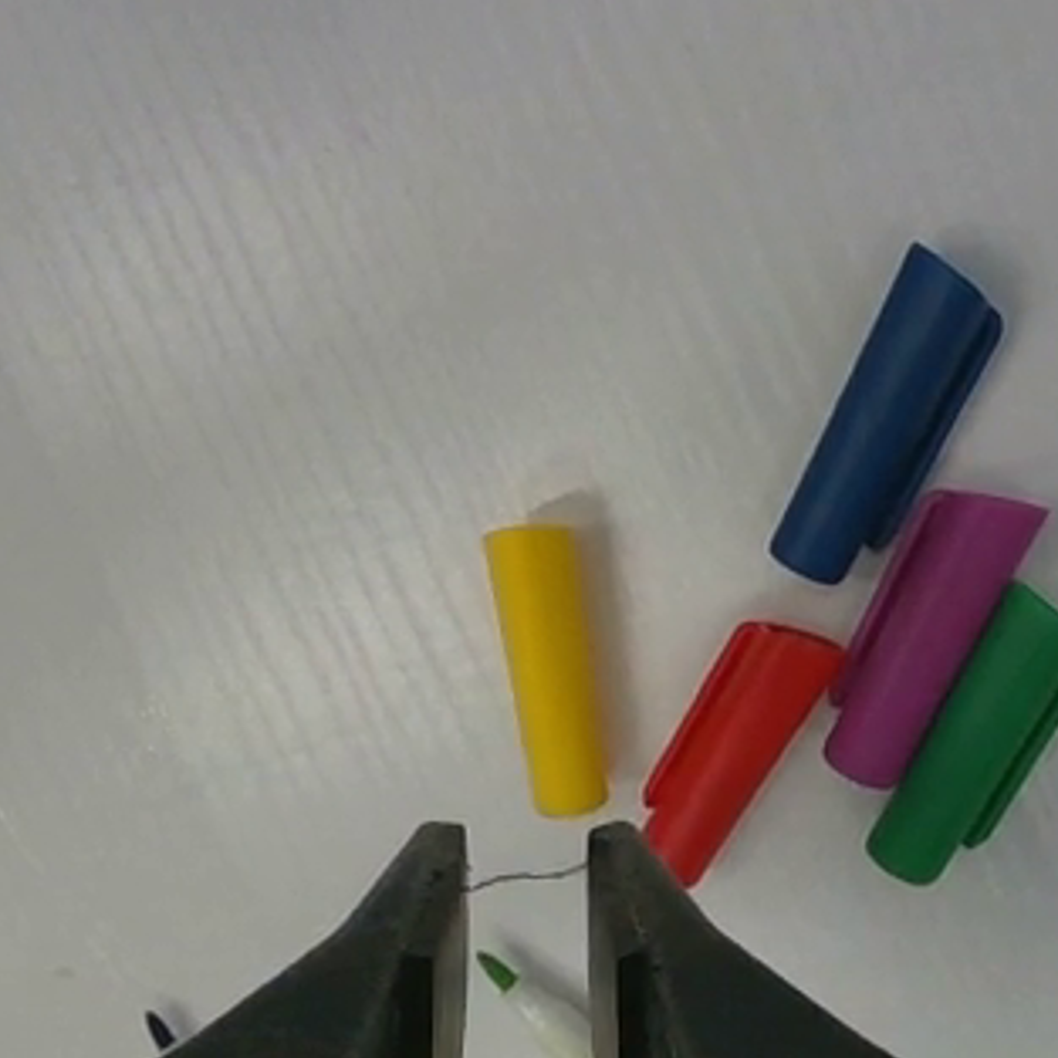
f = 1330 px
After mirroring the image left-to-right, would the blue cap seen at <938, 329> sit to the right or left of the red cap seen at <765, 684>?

left

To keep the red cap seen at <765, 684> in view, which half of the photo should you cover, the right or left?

left

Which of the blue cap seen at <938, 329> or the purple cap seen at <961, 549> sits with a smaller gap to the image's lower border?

the purple cap

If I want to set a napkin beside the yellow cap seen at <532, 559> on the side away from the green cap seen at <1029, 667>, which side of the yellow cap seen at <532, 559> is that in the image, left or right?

left

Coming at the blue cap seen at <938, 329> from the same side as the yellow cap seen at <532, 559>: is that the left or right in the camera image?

left

